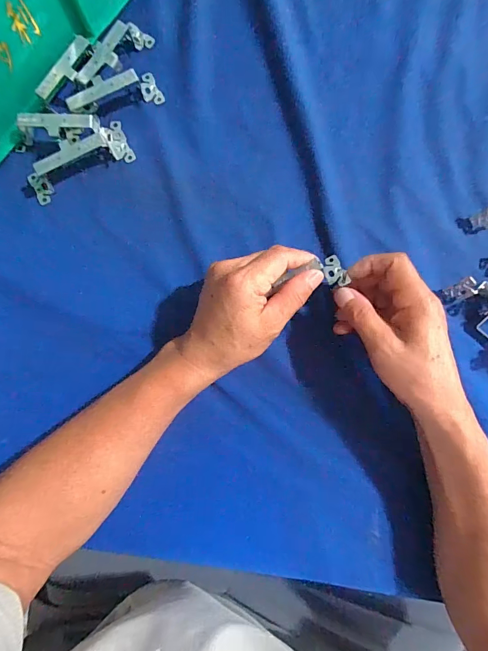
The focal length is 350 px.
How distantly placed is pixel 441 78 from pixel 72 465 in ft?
1.650

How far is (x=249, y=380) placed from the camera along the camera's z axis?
13.55 inches

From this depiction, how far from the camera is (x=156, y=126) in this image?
362mm

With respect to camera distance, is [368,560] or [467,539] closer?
[467,539]

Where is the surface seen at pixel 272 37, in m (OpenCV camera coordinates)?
(0.029, -0.288, 0.353)

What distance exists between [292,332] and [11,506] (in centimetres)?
27.1

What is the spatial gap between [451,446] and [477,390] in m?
0.110

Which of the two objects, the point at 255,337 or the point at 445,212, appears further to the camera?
the point at 445,212

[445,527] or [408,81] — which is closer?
[445,527]

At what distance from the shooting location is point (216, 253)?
35.3 centimetres

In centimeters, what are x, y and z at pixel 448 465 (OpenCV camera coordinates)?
(16.7, 11.5, 29.0)

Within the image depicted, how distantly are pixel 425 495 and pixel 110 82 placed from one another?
48.8 cm

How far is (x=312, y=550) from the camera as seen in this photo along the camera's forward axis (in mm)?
352

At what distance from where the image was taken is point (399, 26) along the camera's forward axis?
0.366 meters

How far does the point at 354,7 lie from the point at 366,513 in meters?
0.512

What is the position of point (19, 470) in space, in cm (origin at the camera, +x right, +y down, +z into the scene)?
(-17.7, 11.5, 28.0)

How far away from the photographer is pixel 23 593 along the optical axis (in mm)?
258

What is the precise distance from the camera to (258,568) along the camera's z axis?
0.358 metres

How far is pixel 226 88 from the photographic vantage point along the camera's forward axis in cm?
35.9

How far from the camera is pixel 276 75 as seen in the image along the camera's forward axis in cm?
35.4

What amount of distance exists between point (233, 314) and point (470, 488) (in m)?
0.235
